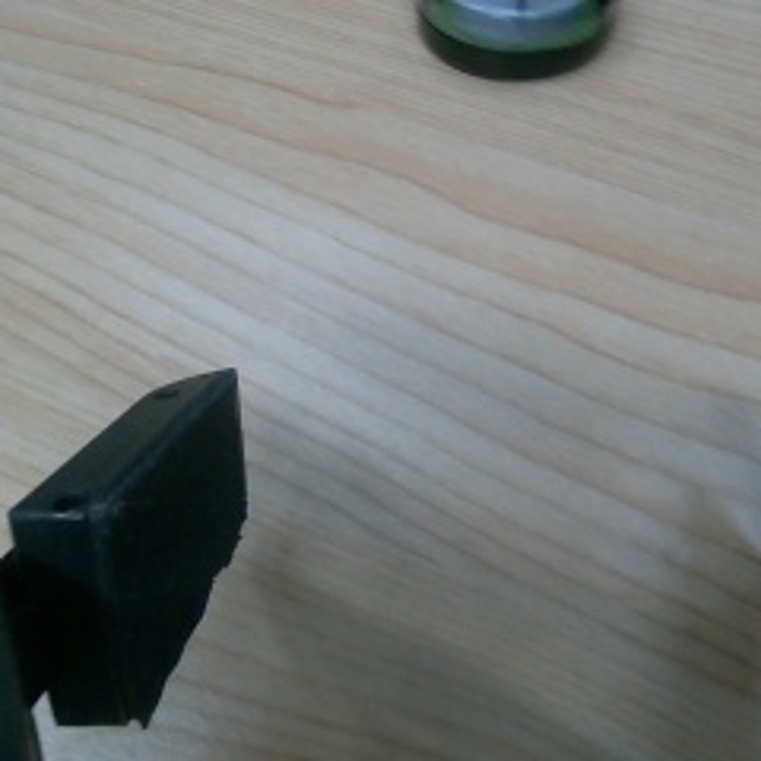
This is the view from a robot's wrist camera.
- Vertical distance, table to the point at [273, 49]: 0.0 centimetres
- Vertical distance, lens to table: 10.6 centimetres
